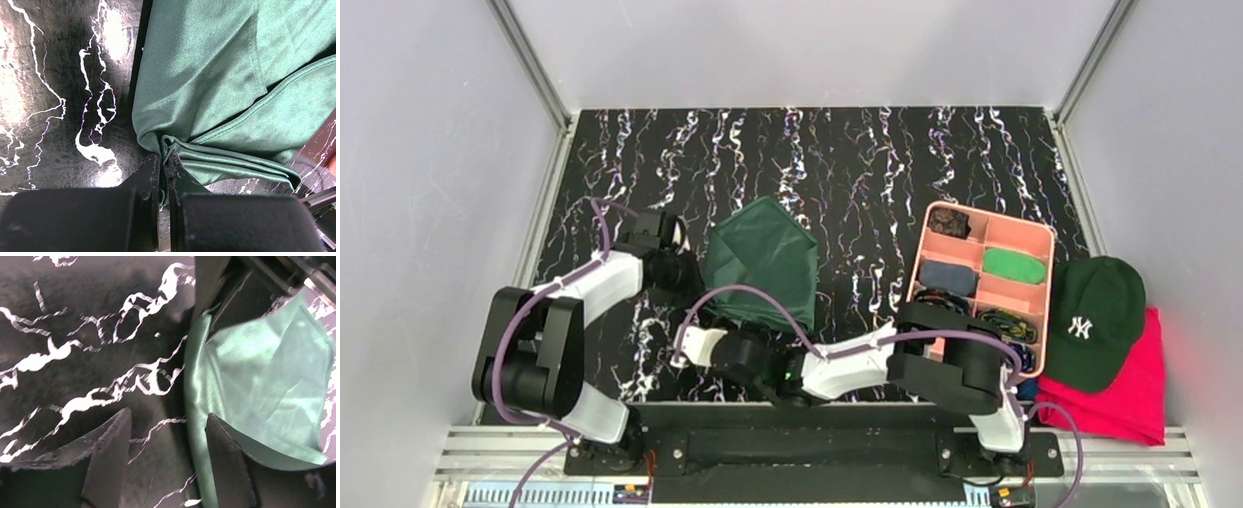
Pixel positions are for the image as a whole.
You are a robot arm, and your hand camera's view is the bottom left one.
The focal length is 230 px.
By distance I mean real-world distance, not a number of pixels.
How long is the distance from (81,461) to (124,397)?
8.4 cm

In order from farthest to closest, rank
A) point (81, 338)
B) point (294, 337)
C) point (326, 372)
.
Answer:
point (326, 372) > point (294, 337) > point (81, 338)

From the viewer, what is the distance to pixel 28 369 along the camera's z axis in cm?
12.5

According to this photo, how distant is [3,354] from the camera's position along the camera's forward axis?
4.69 inches

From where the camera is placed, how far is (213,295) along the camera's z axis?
0.431 ft

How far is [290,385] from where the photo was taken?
27.0cm

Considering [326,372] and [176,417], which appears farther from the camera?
[326,372]

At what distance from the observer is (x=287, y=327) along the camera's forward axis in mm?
272

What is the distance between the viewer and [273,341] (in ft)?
0.801

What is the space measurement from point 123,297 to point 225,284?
70 millimetres

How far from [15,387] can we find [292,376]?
278mm

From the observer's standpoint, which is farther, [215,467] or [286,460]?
[215,467]

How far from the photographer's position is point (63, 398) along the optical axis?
134 millimetres

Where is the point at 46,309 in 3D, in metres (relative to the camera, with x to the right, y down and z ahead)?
(-0.070, -0.042, 0.131)

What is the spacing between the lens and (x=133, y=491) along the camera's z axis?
155mm

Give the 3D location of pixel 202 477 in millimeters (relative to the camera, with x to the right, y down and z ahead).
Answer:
(27, 75, 176)

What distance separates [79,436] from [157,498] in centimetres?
7.5
